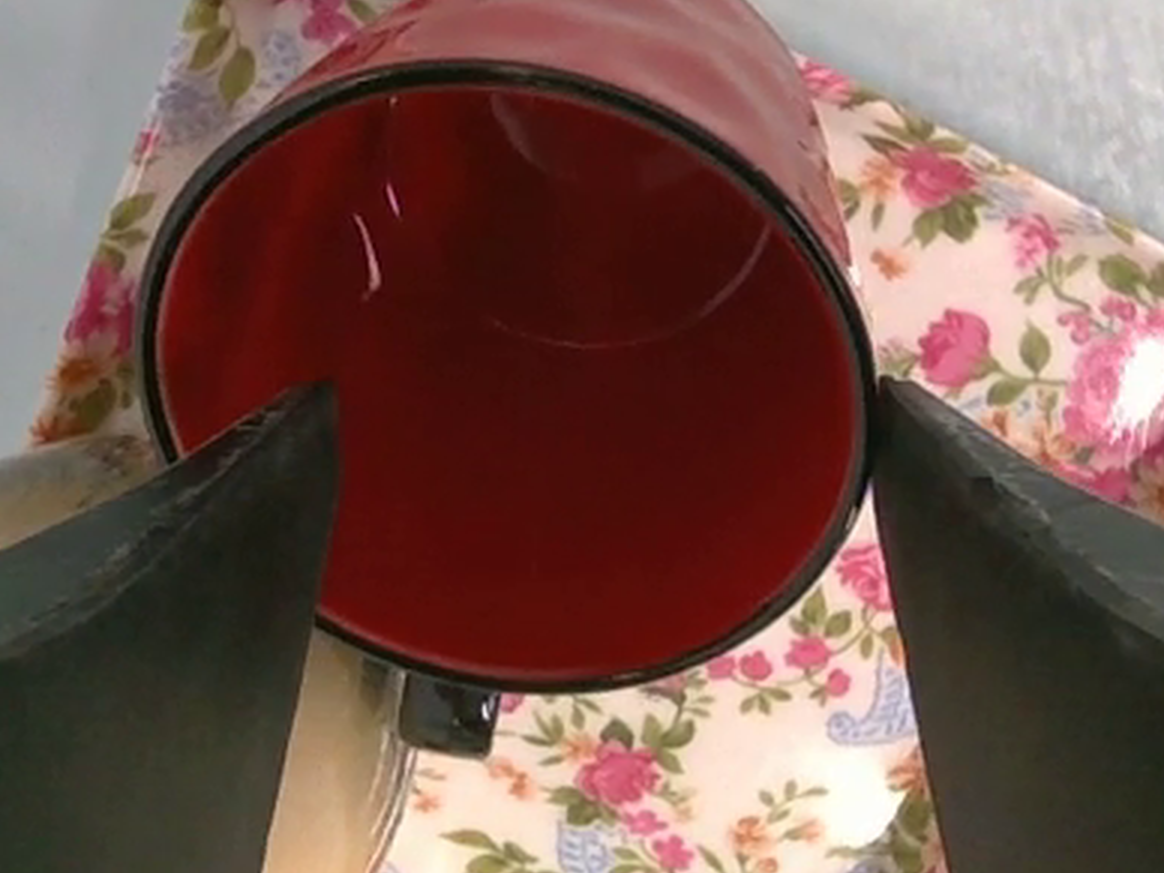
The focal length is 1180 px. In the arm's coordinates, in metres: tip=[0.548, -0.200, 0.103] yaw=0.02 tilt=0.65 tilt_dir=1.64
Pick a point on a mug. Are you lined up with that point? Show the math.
Mug: at (532, 217)
Where the gripper would land, going straight down: (624, 279)
Gap right in the picture ≈ -0.017 m
Gap up in the picture ≈ 0.011 m
Picture right, in the arm's axes = (cos(yaw), sin(yaw)) = (cos(0.02), sin(0.02)) = (1.000, 0.020)
Picture up, in the arm's axes = (-sin(yaw), cos(yaw)) = (-0.020, 1.000)
Move = gap right · picture right + gap up · picture up = -0.017 · (1.000, 0.020) + 0.011 · (-0.020, 1.000) = (-0.017, 0.011) m
New position = tip + move = (0.548, -0.200) + (-0.017, 0.011) = (0.531, -0.189) m
Distance to move = √((-0.017)² + 0.011²) = 0.02025 m
Lined up (within 0.02 m)? 0.02025 ≥ 0.02, so no
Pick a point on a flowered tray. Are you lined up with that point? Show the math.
Flowered tray: at (718, 823)
Where the gripper would land, going straight down: (624, 279)
Gap right in the picture ≈ 0.019 m
Gap up in the picture ≈ -0.130 m
Picture right, in the arm's axes = (cos(yaw), sin(yaw)) = (cos(0.02), sin(0.02)) = (1.000, 0.020)
Picture up, in the arm's axes = (-sin(yaw), cos(yaw)) = (-0.020, 1.000)
Move = gap right · picture right + gap up · picture up = 0.019 · (1.000, 0.020) + (-0.130) · (-0.020, 1.000) = (0.022, -0.130) m
New position = tip + move = (0.548, -0.200) + (0.022, -0.130) = (0.570, -0.330) m
Distance to move = √(0.022² + (-0.130)²) = 0.132 m
Lined up (within 0.02 m)? 0.132 ≥ 0.02, so no
